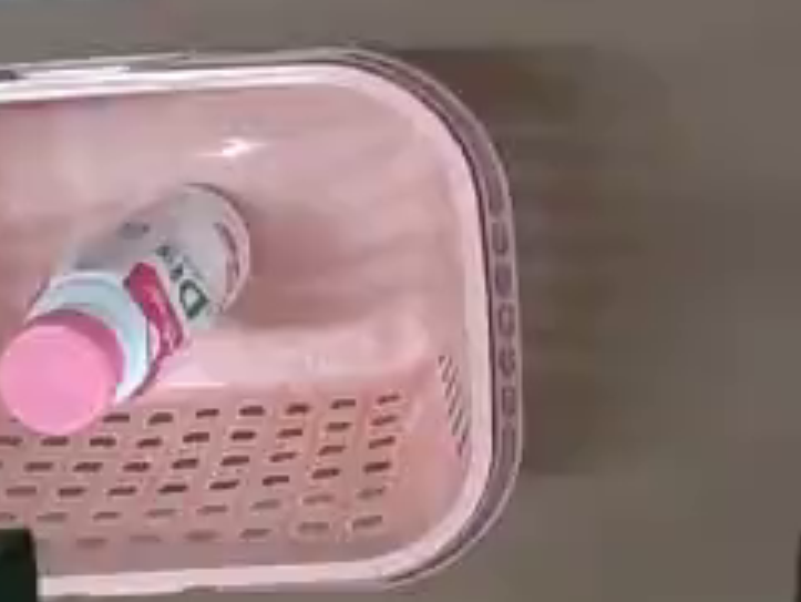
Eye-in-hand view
<question>If one arm comes in from the left edge of the photo and another from the right, which arm is farther from the pink cap near x=58, y=374, left or right?</question>
<answer>Right.</answer>
<question>Could the gripper sweep through the whole left half of the photo and hit the pink cap near x=58, y=374?</question>
<answer>Yes.</answer>
